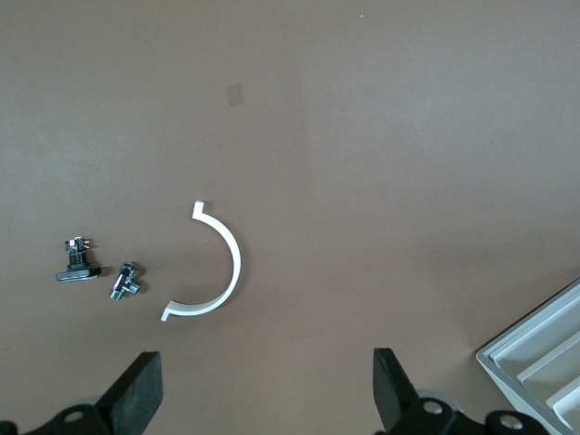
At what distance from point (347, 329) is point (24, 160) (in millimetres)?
561

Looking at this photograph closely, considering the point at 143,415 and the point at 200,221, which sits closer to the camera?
the point at 143,415

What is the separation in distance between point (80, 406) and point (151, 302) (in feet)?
1.618

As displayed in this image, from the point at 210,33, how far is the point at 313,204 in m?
0.291

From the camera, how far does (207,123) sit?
1.762ft

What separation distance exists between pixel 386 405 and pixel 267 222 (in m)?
0.438

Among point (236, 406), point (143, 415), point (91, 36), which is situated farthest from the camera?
point (236, 406)

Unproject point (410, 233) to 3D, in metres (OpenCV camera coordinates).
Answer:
(0.188, 0.025, 0.561)

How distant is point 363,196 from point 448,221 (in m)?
0.140

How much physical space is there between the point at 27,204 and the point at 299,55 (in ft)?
1.539

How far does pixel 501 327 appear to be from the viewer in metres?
0.581

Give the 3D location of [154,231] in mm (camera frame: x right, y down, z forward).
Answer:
(-209, 22, 556)

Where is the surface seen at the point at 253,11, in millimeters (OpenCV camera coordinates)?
(-53, -296, 519)

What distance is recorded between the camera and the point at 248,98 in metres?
0.534

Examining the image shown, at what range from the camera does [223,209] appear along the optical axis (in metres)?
0.553

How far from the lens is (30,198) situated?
0.547 meters

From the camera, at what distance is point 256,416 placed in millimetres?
597

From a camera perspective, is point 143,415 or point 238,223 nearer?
point 143,415

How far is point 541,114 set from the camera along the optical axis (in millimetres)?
540

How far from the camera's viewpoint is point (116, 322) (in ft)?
1.879

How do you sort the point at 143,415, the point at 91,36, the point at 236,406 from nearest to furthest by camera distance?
1. the point at 143,415
2. the point at 91,36
3. the point at 236,406

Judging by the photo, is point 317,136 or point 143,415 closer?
point 143,415

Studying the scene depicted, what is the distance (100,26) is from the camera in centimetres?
51.9
